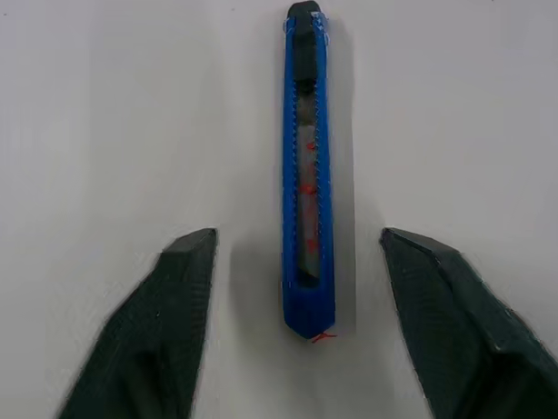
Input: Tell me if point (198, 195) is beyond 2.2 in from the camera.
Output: Yes
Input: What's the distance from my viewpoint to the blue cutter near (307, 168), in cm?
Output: Its depth is about 10.9 cm.
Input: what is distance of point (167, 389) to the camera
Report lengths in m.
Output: 0.067 m, roughly.
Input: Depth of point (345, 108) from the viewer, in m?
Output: It's about 0.116 m away.
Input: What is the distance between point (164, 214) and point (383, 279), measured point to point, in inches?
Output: Roughly 2.9 in.
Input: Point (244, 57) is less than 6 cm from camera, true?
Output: No
